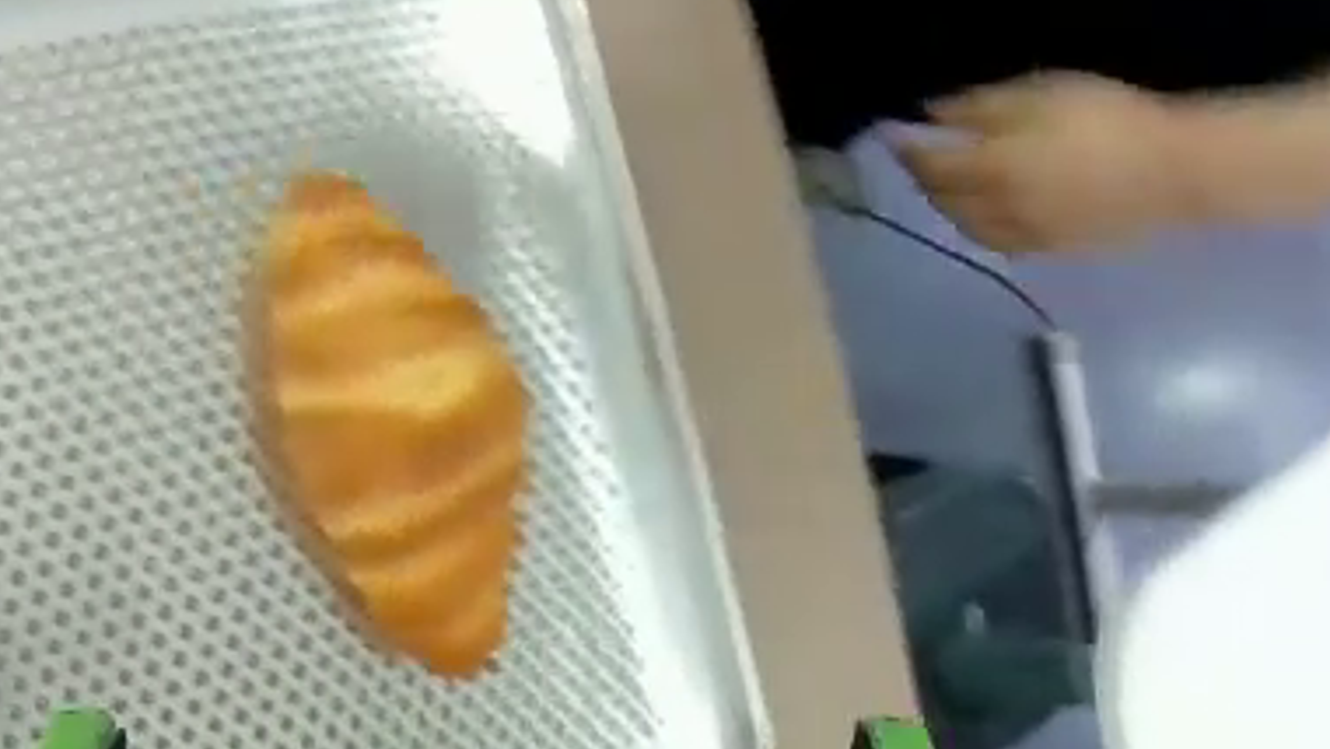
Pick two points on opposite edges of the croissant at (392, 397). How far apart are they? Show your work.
Actual size: about 12.3 cm
Endpoints: (387, 216), (401, 653)
Size in the image = sqrt((401 - 387)^2 + (653 - 216)^2) = 437 px
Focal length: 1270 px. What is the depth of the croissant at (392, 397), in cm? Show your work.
Depth = focal length * actual size / size in the image = 1270 * 12.3 / 437 = 35.7 cm
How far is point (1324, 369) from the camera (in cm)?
224.8
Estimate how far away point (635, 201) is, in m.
0.41
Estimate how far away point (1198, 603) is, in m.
0.56
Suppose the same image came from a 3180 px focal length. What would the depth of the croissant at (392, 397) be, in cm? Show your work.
Depth = focal length * actual size / size in the image = 3180 * 12.3 / 437 = 89.5 cm
